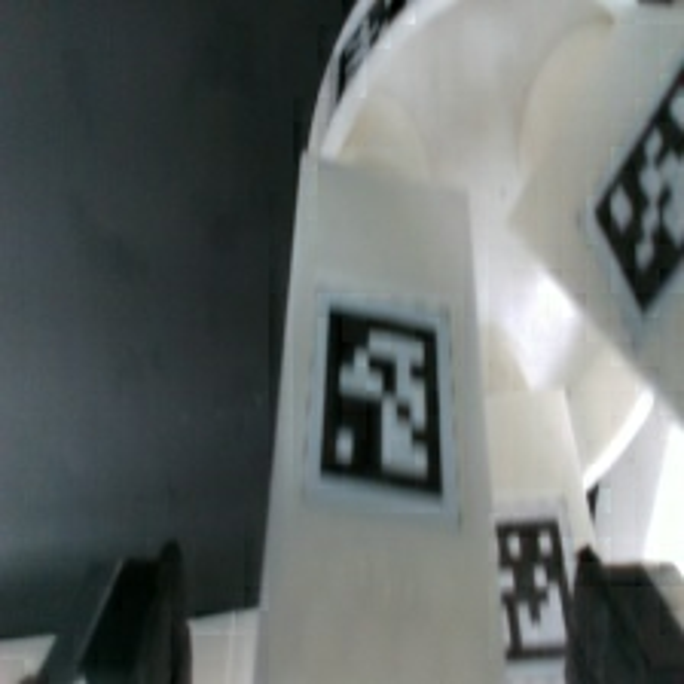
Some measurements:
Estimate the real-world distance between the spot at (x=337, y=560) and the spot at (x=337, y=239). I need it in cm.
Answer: about 3.5cm
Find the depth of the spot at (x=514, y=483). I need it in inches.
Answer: about 4.7in
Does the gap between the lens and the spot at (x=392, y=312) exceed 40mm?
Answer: yes
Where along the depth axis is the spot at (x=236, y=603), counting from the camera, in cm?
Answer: about 21.3cm
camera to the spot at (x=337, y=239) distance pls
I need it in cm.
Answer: about 8.9cm
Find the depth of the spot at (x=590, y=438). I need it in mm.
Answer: about 142mm
